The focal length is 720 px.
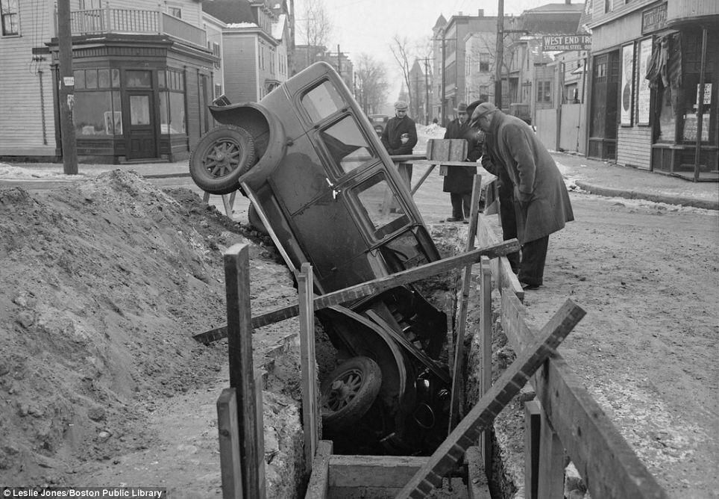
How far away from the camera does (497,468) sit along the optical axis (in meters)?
4.41

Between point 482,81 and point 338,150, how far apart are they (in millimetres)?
65362

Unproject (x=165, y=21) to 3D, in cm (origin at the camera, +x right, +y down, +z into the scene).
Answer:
(-679, -799, 2514)

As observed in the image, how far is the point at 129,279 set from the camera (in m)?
5.94

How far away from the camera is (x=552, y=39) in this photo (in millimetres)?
23500

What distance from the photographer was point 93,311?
16.5ft

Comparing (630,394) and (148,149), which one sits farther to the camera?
(148,149)

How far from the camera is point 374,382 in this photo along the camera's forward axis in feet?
19.7

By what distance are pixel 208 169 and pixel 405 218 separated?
2.30 meters

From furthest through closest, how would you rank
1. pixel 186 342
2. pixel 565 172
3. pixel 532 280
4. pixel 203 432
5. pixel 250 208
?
pixel 565 172, pixel 250 208, pixel 532 280, pixel 186 342, pixel 203 432

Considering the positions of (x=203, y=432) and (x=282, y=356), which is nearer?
(x=203, y=432)

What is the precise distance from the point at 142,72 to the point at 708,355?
22266 mm

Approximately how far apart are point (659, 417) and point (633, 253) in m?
5.24

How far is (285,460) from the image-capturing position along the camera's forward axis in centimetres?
424

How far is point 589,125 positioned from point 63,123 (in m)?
16.6

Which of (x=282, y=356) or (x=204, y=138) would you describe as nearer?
(x=282, y=356)

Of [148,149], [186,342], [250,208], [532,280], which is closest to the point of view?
[186,342]

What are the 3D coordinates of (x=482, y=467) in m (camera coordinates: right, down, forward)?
(0.79, 1.41, 4.64)

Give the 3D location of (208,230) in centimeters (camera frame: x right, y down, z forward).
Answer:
(-185, -23, 877)

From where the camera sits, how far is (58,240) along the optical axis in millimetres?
5613

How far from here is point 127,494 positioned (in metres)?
3.33

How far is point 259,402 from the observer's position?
2.51 metres

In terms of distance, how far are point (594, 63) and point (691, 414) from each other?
21460 mm
